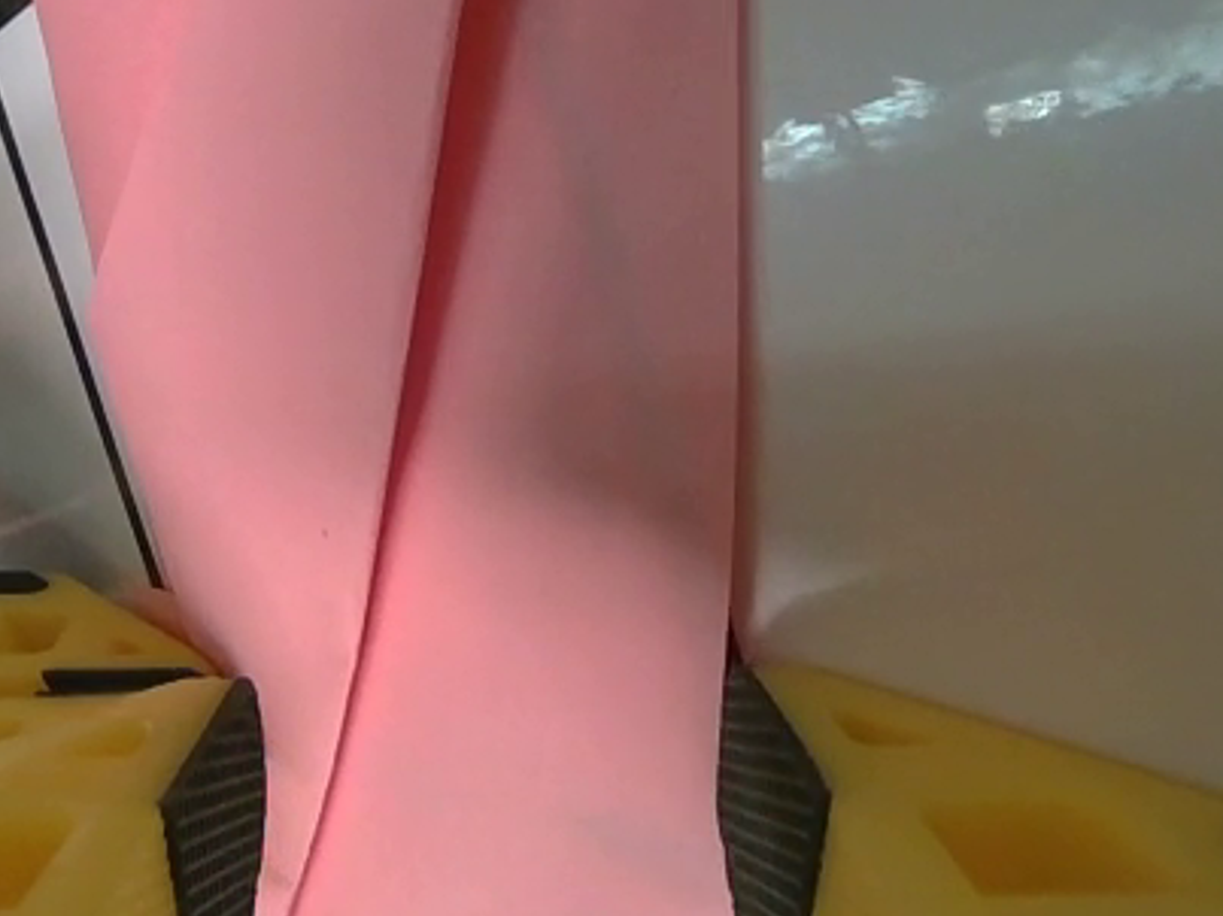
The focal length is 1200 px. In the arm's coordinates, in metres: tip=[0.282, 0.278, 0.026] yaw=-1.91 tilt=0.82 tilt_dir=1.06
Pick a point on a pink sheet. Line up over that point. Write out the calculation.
Pink sheet: at (477, 520)
Going straight down, the gripper lands at: (609, 657)
Offset right in the picture ~ -0.015 m
Offset up in the picture ~ 0.007 m
Picture right, in the arm's axes = (cos(yaw), sin(yaw)) = (cos(-1.91), sin(-1.91)) = (-0.333, -0.943)
Picture up, in the arm's axes = (-sin(yaw), cos(yaw)) = (0.943, -0.333)
Move = offset right * picture right + offset up * picture up = -0.015 * (-0.333, -0.943) + 0.007 * (0.943, -0.333) = (0.012, 0.012) m
Target = tip + move = (0.282, 0.278) + (0.012, 0.012) = (0.294, 0.290) m
Length of the move = sqrt(0.012**2 + 0.012**2) = 0.017 m
Already lined up (within 0.02 m)? 0.017 < 0.02, so yes
